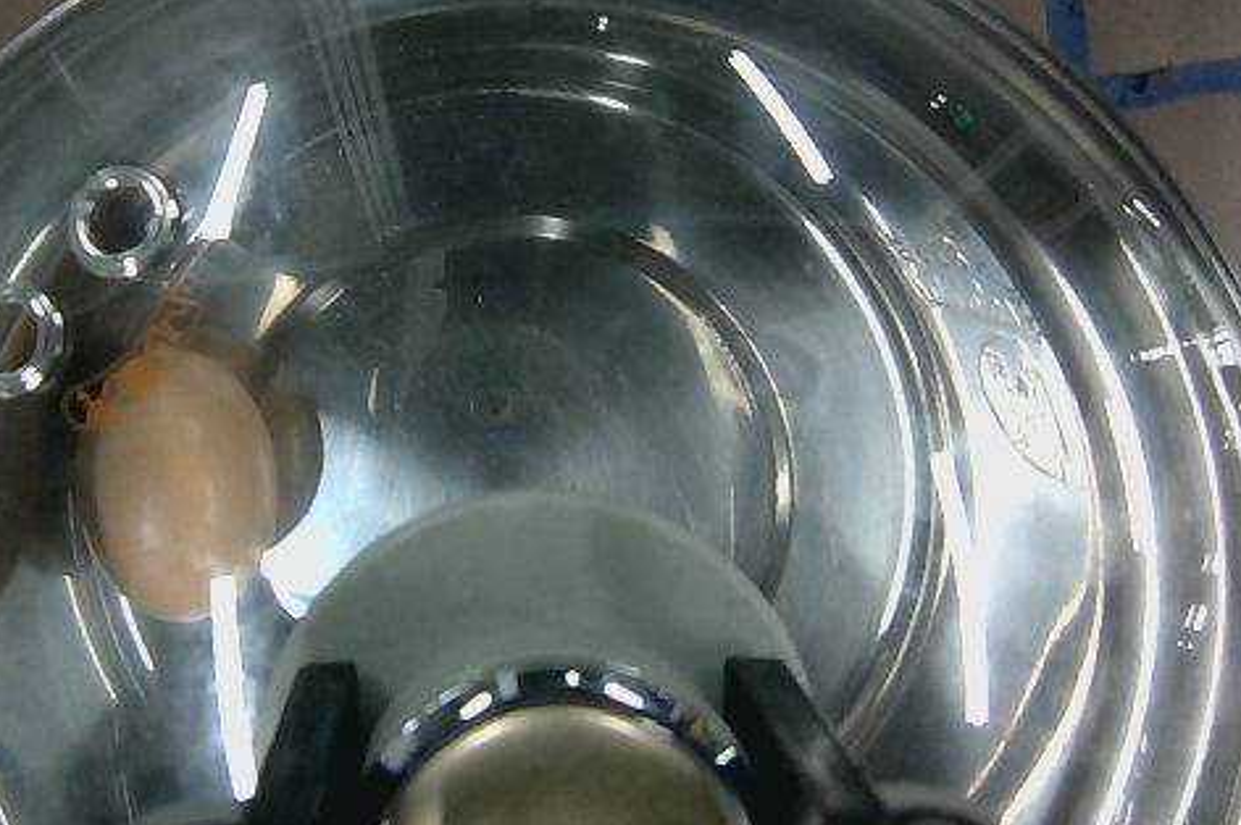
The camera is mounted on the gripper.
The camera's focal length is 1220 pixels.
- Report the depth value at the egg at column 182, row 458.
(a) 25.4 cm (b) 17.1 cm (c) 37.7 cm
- (a) 25.4 cm
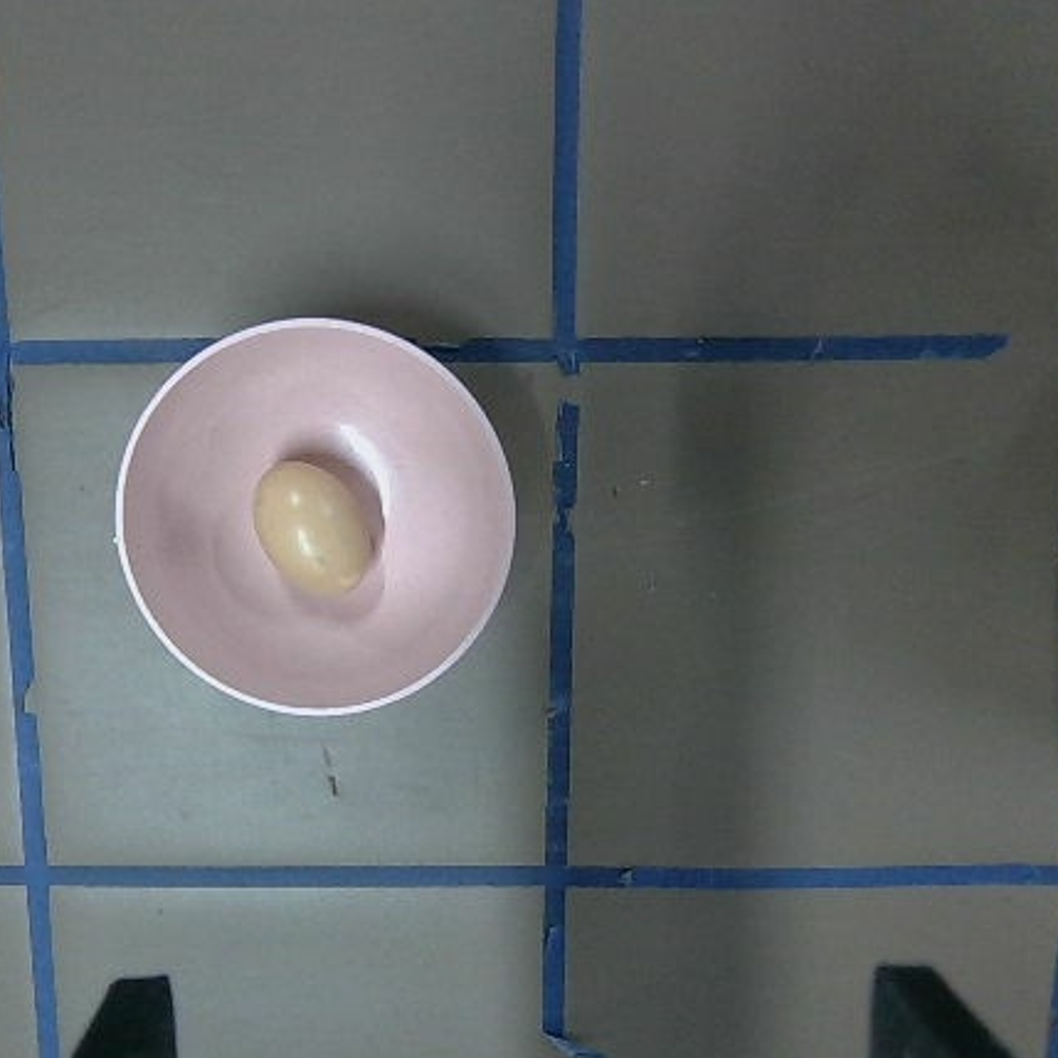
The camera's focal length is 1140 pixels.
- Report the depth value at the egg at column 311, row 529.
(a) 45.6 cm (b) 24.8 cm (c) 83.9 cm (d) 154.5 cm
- (a) 45.6 cm
